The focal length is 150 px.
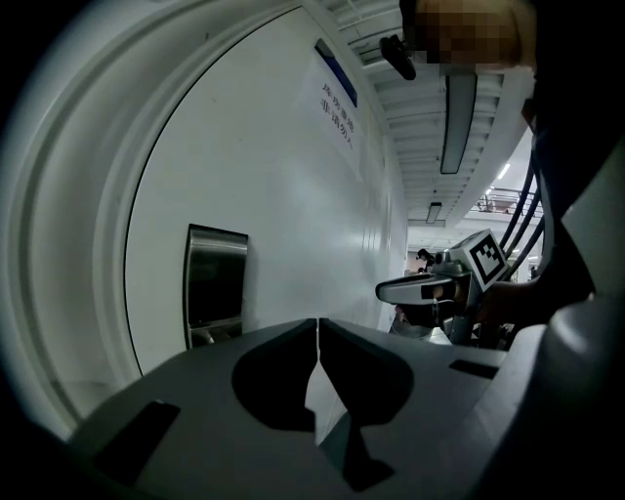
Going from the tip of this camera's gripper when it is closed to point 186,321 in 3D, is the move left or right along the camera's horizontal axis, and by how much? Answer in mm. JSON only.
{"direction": "left", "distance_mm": 144}

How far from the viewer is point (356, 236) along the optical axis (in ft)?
1.54

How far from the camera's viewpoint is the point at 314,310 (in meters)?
0.31

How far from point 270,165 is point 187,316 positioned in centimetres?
21.9

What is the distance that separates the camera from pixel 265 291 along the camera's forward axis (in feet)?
0.68

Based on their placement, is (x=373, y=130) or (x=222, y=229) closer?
(x=222, y=229)

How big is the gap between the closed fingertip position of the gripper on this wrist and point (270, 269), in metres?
0.13

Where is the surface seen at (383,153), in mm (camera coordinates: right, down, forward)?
(429, -595, 778)

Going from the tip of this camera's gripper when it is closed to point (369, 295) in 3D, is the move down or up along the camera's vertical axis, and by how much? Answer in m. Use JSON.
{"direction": "down", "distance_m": 0.169}

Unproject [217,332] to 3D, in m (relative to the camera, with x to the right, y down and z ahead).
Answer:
(-0.112, 0.097, 0.139)

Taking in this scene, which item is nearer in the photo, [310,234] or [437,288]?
[437,288]

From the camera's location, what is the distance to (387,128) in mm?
1005

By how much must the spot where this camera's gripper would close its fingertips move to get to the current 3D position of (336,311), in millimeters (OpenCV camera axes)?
(54, 122, 286)

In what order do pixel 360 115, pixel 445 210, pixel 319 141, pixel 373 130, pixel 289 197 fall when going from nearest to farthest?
pixel 289 197
pixel 319 141
pixel 360 115
pixel 373 130
pixel 445 210

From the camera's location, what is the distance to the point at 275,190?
0.21 m

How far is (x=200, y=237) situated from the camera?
0.421 ft

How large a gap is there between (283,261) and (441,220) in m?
3.72

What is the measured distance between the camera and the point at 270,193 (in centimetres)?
20.2

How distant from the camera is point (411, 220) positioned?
9.906ft

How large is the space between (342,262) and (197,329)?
0.35m

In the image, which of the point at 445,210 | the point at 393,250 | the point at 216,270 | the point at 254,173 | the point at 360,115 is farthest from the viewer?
the point at 445,210

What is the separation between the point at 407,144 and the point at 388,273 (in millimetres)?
1523

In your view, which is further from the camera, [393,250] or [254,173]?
[393,250]

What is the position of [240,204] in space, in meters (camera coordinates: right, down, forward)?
(-0.091, -0.055, 0.168)

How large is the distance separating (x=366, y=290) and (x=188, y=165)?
0.67 meters

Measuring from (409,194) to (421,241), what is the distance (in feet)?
6.18

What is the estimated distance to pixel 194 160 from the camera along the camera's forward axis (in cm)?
11.6
